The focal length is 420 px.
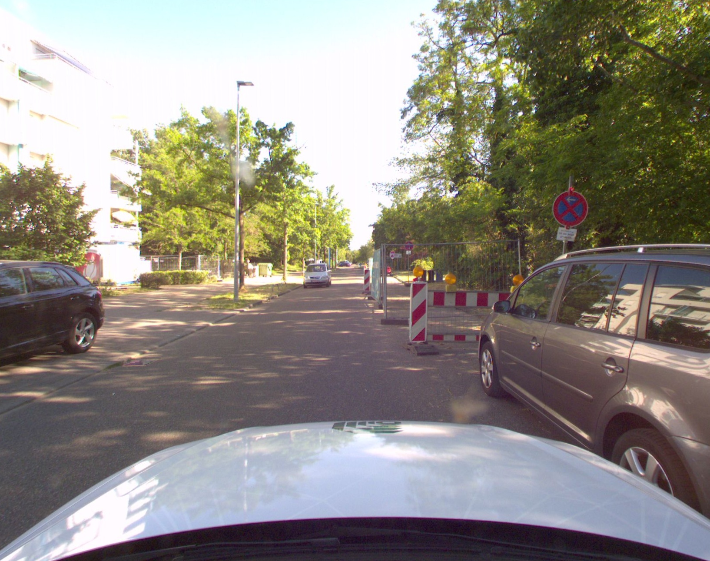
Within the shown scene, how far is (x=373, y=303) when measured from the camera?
51.1ft

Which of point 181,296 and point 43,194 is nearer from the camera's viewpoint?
point 43,194

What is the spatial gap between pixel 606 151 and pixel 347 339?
598 cm

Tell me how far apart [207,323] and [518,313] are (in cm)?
906

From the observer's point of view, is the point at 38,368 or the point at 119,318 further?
the point at 119,318

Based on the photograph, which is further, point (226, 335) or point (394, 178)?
point (394, 178)

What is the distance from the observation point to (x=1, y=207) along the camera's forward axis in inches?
559

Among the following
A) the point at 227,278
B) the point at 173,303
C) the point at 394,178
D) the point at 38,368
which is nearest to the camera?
the point at 38,368

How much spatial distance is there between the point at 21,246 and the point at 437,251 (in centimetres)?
2045

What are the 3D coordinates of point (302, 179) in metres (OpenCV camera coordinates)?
(-4.31, -8.13, 33.99)

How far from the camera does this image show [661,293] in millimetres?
2332

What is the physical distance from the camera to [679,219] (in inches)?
269

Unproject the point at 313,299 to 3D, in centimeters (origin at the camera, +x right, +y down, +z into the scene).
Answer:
(-180, 79, 1799)

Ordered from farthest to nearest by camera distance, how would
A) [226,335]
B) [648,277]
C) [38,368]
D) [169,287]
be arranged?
1. [169,287]
2. [226,335]
3. [38,368]
4. [648,277]

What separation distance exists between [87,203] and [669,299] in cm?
1927

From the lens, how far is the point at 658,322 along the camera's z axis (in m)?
2.31

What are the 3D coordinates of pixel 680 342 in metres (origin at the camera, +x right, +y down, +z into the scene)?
(1.65, 0.31, 2.13)

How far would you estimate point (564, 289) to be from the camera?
10.9ft

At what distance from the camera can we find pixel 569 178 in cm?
833

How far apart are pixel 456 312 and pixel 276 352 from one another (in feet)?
23.9

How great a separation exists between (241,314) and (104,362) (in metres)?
6.58

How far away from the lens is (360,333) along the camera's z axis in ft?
30.0

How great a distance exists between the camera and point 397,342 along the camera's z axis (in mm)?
8057
